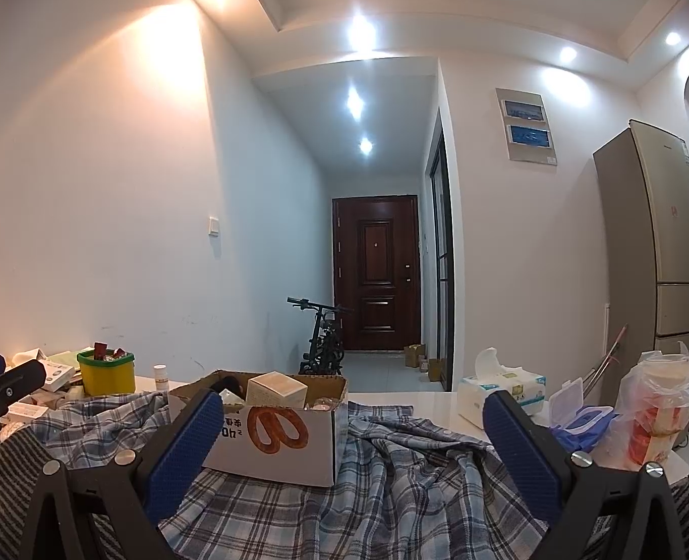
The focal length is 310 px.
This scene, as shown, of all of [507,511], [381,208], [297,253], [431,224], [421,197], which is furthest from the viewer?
[381,208]

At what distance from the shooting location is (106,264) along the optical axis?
809 millimetres

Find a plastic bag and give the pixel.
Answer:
(655,409)

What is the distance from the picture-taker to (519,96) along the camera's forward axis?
1.433 meters

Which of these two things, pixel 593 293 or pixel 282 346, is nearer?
pixel 593 293

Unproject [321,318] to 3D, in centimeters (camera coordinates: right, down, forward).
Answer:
(-17.8, 28.8, 234.2)

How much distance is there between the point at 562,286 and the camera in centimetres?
139.9

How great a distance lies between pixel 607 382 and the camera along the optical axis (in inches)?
49.05

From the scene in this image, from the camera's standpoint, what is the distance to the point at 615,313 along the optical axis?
1.252 metres

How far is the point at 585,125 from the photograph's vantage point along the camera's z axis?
135.5cm

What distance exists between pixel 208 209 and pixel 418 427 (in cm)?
141.8

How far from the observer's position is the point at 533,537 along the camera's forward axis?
0.145 metres

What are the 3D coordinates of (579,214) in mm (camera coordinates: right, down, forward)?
(1345, -404, 1380)

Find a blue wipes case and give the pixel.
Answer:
(582,414)

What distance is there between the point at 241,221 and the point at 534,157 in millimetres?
1775

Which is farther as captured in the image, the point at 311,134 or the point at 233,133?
the point at 311,134

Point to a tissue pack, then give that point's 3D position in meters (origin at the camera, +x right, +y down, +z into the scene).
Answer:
(476, 395), at (0.204, 0.176, 0.422)

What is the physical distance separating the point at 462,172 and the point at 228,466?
1.645m

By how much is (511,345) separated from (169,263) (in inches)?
66.65

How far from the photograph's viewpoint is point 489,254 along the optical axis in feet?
4.862
